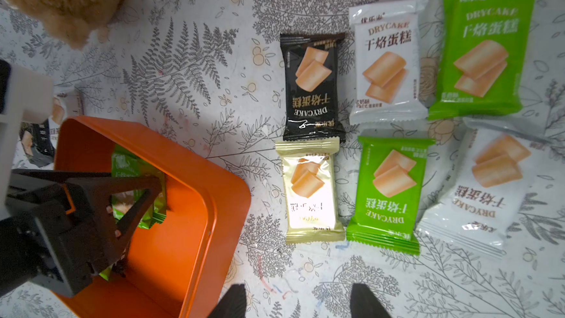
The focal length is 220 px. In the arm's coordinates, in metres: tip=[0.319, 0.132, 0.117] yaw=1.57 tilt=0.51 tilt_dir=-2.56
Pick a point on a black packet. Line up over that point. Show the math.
Black packet: at (312, 121)
Going straight down, the gripper lands at: (331, 233)
Offset right in the image: about -0.015 m
Offset up in the image: about 0.085 m
Image right, in the arm's axes = (cos(yaw), sin(yaw)) = (cos(1.57), sin(1.57)) = (0.001, 1.000)
Image up, in the arm's axes = (-sin(yaw), cos(yaw)) = (-1.000, 0.001)
Move = offset right * image right + offset up * image up = -0.015 * (0.001, 1.000) + 0.085 * (-1.000, 0.001) = (-0.085, -0.015) m
Goal = tip + move = (0.319, 0.132) + (-0.085, -0.015) = (0.234, 0.117) m
Length of the move = sqrt((-0.085)^2 + (-0.015)^2) = 0.086 m
Lined up before moving (within 0.02 m)? 0.086 >= 0.02, so no
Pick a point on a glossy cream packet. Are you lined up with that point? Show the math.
Glossy cream packet: at (315, 223)
Going straight down, the gripper lands at: (331, 233)
Offset right in the image: about -0.014 m
Offset up in the image: about 0.006 m
Image right, in the arm's axes = (cos(yaw), sin(yaw)) = (cos(1.57), sin(1.57)) = (0.001, 1.000)
Image up, in the arm's axes = (-sin(yaw), cos(yaw)) = (-1.000, 0.001)
Move = offset right * image right + offset up * image up = -0.014 * (0.001, 1.000) + 0.006 * (-1.000, 0.001) = (-0.006, -0.014) m
Goal = tip + move = (0.319, 0.132) + (-0.006, -0.014) = (0.313, 0.118) m
Length of the move = sqrt((-0.006)^2 + (-0.014)^2) = 0.015 m
Lined up (within 0.02 m)? 0.015 < 0.02, so yes
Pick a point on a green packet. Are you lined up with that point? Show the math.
Green packet: at (489, 7)
Going straight down, the gripper lands at: (331, 233)
Offset right in the image: about 0.098 m
Offset up in the image: about 0.146 m
Image right, in the arm's axes = (cos(yaw), sin(yaw)) = (cos(1.57), sin(1.57)) = (0.001, 1.000)
Image up, in the arm's axes = (-sin(yaw), cos(yaw)) = (-1.000, 0.001)
Move = offset right * image right + offset up * image up = 0.098 * (0.001, 1.000) + 0.146 * (-1.000, 0.001) = (-0.146, 0.098) m
Goal = tip + move = (0.319, 0.132) + (-0.146, 0.098) = (0.173, 0.230) m
Length of the move = sqrt((-0.146)^2 + 0.098^2) = 0.176 m
Lined up (within 0.02 m)? 0.176 >= 0.02, so no
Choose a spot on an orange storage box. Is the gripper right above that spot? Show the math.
Orange storage box: at (147, 311)
Going straight down, the gripper lands at: (331, 233)
Offset right in the image: about -0.214 m
Offset up in the image: about -0.108 m
Image right, in the arm's axes = (cos(yaw), sin(yaw)) = (cos(1.57), sin(1.57)) = (0.001, 1.000)
Image up, in the arm's axes = (-sin(yaw), cos(yaw)) = (-1.000, 0.001)
Move = offset right * image right + offset up * image up = -0.214 * (0.001, 1.000) + (-0.108) * (-1.000, 0.001) = (0.108, -0.214) m
Goal = tip + move = (0.319, 0.132) + (0.108, -0.214) = (0.427, -0.082) m
Length of the move = sqrt(0.108^2 + (-0.214)^2) = 0.240 m
Lined up (within 0.02 m)? 0.240 >= 0.02, so no
